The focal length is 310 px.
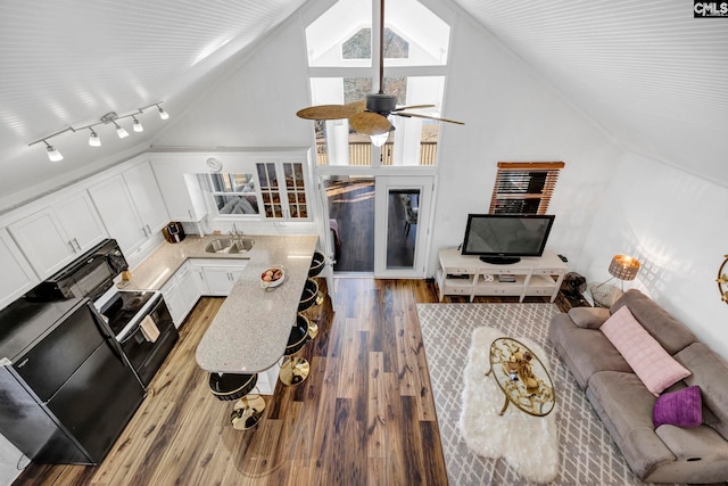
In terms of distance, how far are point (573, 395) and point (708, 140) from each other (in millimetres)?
2635

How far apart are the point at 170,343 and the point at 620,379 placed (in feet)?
16.2

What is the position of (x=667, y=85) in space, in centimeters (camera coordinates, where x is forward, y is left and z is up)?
(194, -188, 97)

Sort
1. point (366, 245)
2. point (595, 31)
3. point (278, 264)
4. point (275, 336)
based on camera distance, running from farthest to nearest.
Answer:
point (366, 245) > point (278, 264) > point (275, 336) > point (595, 31)

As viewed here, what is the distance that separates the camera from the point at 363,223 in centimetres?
678

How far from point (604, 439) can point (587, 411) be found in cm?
28

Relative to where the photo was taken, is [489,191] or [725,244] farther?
[489,191]

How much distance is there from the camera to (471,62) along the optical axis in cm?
361

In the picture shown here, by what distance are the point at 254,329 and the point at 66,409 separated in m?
1.50

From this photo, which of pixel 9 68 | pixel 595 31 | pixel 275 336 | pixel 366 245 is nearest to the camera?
pixel 9 68

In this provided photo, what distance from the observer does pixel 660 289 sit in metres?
3.57

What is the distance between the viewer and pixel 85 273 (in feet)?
9.84

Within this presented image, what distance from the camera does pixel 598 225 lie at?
4508 mm

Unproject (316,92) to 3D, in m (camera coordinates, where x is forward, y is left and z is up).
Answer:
(4.04, 0.61, 1.94)

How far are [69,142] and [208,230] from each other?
231 cm

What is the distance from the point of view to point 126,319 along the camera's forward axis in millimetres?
3189

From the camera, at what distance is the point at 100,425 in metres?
2.81

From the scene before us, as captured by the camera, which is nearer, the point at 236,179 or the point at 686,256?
the point at 686,256

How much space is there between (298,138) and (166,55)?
2.08m

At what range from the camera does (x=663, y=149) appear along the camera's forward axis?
3.16 metres

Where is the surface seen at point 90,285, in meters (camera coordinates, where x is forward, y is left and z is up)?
(3.05, 2.67, -0.41)

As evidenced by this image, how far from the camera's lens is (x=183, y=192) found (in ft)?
13.5

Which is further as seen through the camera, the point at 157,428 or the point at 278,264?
the point at 278,264
